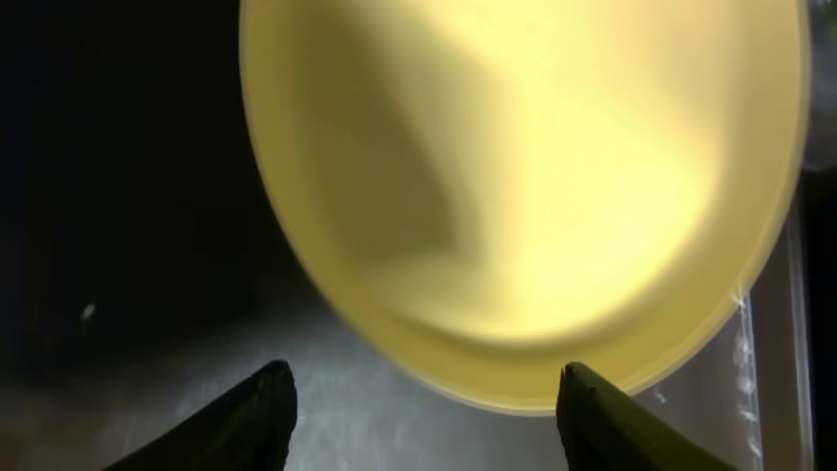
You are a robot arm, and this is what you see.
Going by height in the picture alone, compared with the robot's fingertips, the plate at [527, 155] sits higher.
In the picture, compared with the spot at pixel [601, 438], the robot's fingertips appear higher.
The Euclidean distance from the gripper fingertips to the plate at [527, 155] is 80 millimetres.
